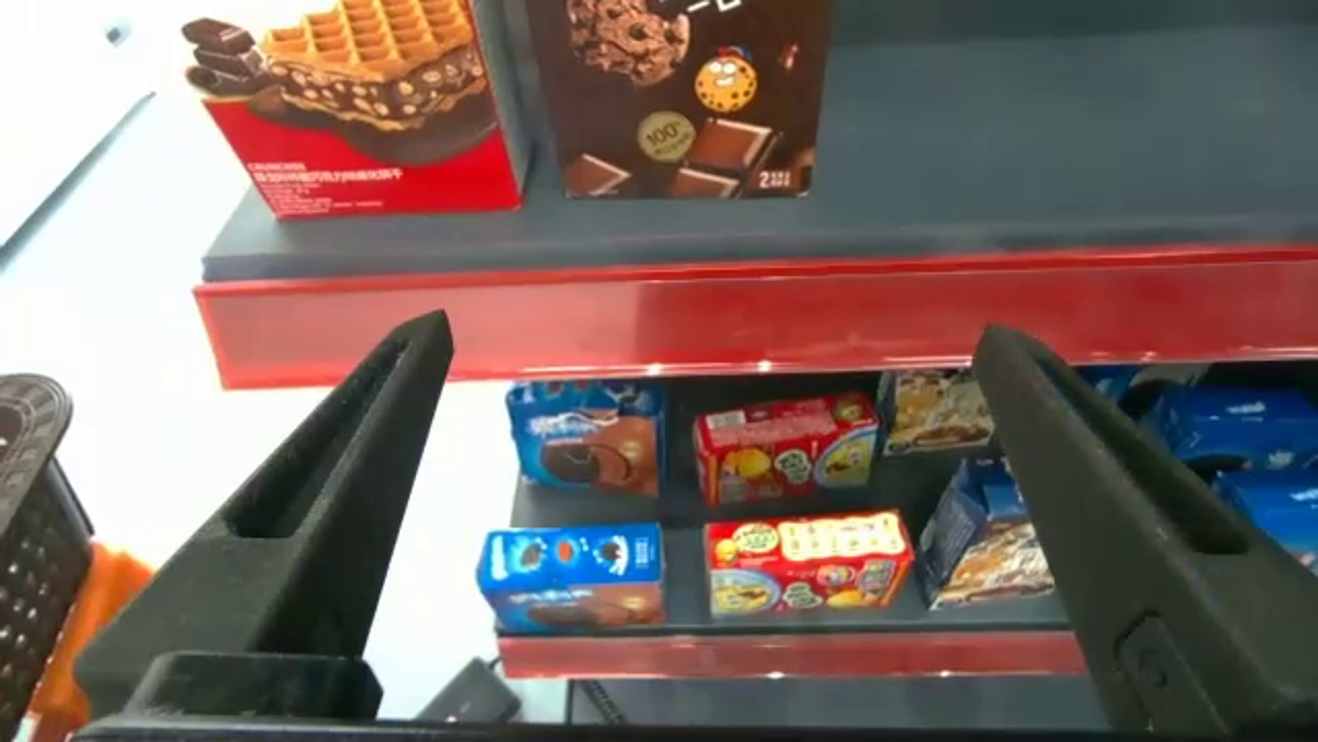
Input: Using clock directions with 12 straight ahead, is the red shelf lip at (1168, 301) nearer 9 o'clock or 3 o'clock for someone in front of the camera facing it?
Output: 9 o'clock.
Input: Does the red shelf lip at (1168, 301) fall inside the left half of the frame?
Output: No.
